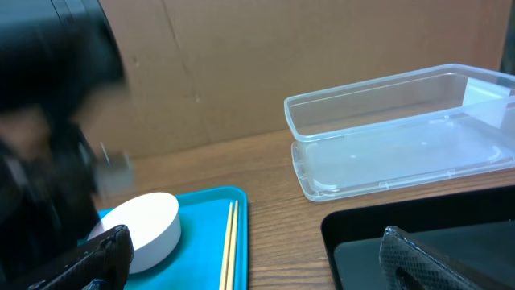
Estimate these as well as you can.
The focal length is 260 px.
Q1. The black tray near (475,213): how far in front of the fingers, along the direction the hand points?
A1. Approximately 0.156 m.

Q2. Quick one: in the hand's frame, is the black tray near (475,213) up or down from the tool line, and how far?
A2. Down: 0.116 m.

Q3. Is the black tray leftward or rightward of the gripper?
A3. Right!

